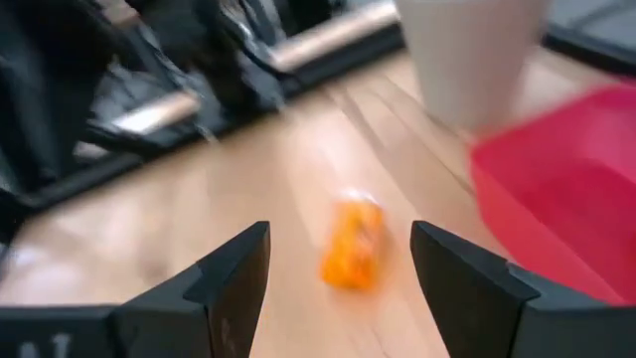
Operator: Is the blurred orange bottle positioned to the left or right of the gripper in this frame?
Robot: right
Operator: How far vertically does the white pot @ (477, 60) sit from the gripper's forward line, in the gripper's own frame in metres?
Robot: 0.057 up
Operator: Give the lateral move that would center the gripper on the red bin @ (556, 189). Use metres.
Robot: 0.183 right
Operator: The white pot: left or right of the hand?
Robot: right
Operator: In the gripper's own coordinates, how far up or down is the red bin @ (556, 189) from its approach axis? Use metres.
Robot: 0.041 down
